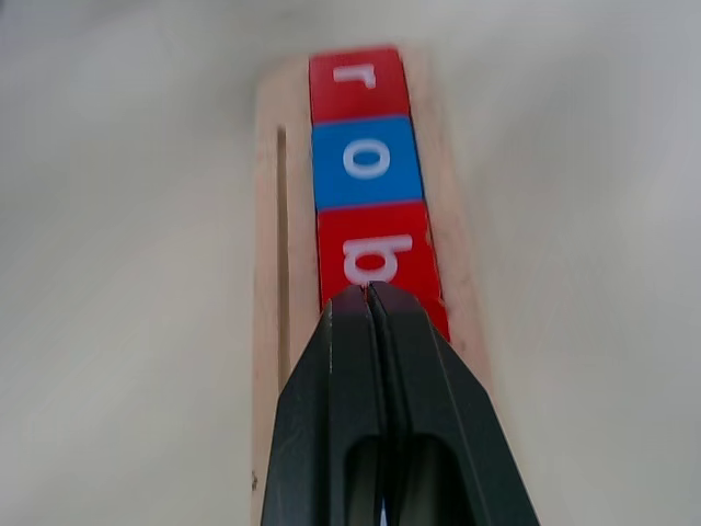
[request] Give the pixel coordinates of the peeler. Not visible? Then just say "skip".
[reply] skip
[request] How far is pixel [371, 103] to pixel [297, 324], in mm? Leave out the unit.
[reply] 75
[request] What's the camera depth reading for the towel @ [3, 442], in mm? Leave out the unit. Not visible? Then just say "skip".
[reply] skip
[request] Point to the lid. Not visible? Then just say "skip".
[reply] skip
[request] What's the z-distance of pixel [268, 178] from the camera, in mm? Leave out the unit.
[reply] 137
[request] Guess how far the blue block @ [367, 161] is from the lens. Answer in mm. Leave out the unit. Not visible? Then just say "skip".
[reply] 128
